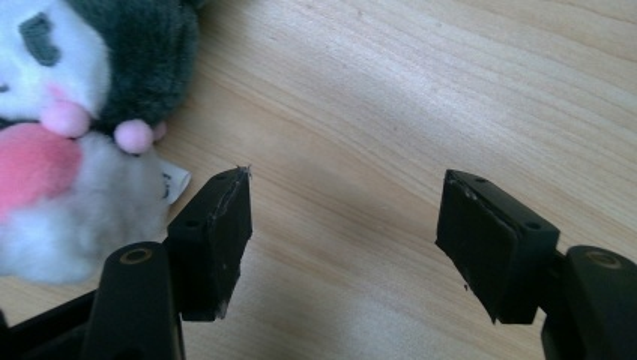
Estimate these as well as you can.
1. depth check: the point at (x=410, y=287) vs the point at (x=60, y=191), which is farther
The point at (x=410, y=287)
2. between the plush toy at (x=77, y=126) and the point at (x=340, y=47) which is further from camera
The point at (x=340, y=47)
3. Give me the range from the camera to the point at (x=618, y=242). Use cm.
14.3 centimetres
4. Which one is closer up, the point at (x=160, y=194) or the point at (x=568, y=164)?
The point at (x=160, y=194)
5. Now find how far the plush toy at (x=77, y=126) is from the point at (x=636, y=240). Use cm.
21.6 centimetres
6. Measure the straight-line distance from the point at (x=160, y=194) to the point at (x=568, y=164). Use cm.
16.5 centimetres
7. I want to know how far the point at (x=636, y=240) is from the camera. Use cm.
14.4 centimetres
